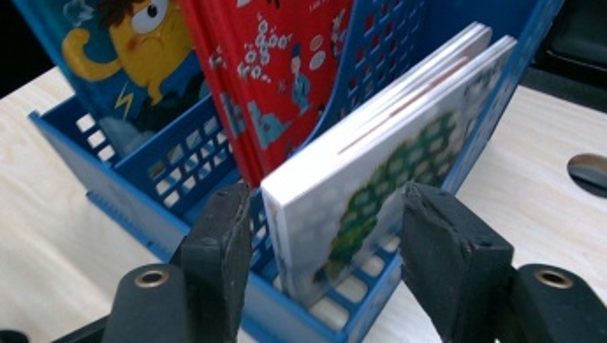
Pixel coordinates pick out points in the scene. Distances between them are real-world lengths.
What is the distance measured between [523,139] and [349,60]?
0.218 metres

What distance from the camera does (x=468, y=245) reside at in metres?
0.070

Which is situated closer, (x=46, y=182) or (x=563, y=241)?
(x=563, y=241)

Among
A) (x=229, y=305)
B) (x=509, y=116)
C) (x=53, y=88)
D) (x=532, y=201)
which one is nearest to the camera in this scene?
(x=229, y=305)

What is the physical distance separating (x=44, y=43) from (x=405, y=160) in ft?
0.720

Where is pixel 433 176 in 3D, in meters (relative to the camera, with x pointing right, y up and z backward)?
(0.088, -0.004, -0.262)

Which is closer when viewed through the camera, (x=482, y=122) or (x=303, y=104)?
(x=482, y=122)

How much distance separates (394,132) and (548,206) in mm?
203

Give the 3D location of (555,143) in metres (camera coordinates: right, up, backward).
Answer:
(0.228, 0.025, -0.351)

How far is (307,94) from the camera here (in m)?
0.267

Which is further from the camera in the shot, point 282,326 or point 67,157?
point 67,157

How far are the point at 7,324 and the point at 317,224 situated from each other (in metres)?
0.241

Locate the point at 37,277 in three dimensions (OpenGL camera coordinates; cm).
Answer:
(-20.1, -8.0, -27.9)

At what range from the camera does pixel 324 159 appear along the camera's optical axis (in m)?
0.170

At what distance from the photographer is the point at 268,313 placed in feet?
0.658

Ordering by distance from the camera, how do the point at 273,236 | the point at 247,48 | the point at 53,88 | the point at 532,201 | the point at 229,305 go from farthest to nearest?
the point at 53,88 → the point at 532,201 → the point at 247,48 → the point at 273,236 → the point at 229,305

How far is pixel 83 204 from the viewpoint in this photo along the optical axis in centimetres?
32.0

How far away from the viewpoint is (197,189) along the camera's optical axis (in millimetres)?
304

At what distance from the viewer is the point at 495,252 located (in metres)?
0.069

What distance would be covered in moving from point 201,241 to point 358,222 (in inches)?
6.22

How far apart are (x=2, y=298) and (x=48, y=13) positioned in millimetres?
206

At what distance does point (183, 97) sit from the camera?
0.320 m

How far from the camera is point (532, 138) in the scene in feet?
1.168
